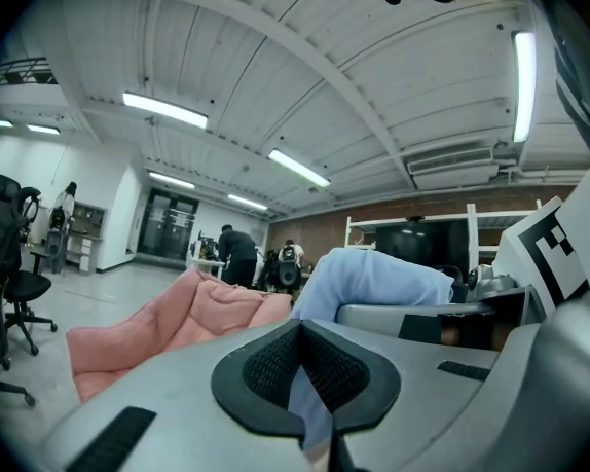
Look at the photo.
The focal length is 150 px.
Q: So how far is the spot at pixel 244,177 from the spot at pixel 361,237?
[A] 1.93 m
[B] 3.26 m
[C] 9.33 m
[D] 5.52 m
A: B
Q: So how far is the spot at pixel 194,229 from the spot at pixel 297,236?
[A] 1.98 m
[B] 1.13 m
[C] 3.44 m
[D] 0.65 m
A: C
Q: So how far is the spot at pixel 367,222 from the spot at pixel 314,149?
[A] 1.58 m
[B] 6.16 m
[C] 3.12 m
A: A
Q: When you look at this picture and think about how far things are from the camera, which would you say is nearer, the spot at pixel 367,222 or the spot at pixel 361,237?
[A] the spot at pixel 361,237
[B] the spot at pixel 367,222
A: B
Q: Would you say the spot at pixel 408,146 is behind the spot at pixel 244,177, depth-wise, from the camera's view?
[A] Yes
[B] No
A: B
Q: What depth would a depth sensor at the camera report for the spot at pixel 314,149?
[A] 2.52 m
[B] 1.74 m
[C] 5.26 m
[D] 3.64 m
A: A
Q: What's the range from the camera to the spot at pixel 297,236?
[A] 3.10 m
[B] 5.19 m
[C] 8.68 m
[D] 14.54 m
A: B
